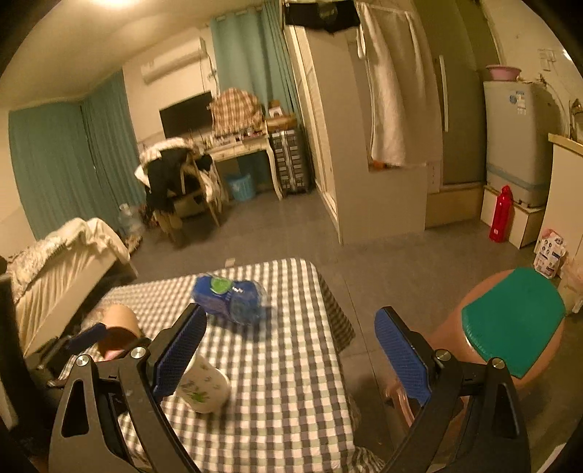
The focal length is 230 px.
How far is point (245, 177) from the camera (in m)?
2.478
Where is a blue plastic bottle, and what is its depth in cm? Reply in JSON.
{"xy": [235, 301], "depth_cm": 30.7}
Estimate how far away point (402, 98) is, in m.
0.891
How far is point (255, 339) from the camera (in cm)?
31.1
